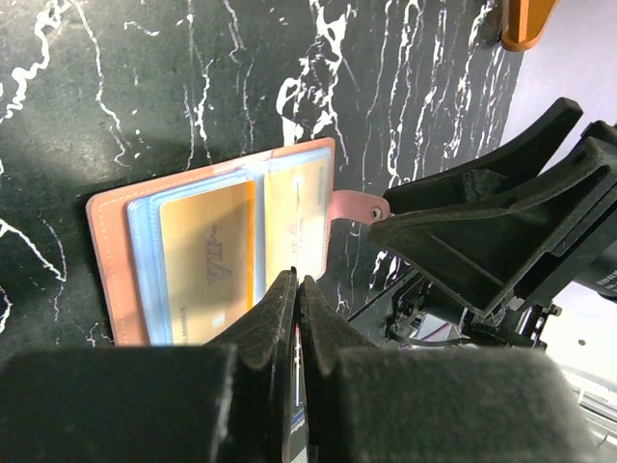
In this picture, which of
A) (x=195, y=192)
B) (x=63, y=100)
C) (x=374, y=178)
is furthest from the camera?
(x=374, y=178)

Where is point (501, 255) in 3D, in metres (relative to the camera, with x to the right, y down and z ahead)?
(0.106, 0.011, 0.198)

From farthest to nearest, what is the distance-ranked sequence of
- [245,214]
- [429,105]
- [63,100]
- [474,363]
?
[429,105], [245,214], [63,100], [474,363]

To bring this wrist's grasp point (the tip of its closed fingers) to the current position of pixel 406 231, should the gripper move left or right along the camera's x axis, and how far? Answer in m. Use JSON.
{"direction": "right", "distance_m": 0.062}

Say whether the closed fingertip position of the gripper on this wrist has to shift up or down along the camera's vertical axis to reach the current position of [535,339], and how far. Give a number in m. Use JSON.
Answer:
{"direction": "down", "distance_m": 0.099}

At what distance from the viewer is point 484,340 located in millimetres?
446

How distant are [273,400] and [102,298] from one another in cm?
12.7

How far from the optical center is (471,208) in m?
0.192

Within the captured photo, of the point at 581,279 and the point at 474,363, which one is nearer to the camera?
the point at 474,363

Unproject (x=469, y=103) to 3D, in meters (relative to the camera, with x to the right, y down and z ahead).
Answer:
(0.199, -0.154, 0.443)

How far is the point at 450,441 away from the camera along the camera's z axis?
0.029 meters

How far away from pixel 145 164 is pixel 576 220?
0.189 metres

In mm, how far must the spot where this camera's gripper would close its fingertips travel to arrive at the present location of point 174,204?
62

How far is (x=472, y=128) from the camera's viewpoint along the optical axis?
1.591 feet

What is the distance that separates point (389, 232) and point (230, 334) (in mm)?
153

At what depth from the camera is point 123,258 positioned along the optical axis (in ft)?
0.501

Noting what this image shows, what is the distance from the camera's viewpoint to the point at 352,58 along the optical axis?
24.1 cm

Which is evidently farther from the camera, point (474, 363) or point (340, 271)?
point (340, 271)

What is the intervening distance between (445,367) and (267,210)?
0.599 ft

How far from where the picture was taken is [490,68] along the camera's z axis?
0.463 meters

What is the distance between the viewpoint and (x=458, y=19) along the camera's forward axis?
0.348 metres

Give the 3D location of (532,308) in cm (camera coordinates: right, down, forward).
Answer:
(26.8, 8.6, 43.5)

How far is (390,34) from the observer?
267 mm

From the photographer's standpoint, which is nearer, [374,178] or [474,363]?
[474,363]

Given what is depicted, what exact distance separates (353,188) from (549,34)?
20.39 inches

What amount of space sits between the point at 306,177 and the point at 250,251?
2.21 inches

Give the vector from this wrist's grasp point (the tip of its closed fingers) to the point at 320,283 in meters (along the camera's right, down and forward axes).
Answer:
(0.017, 0.020, 0.151)
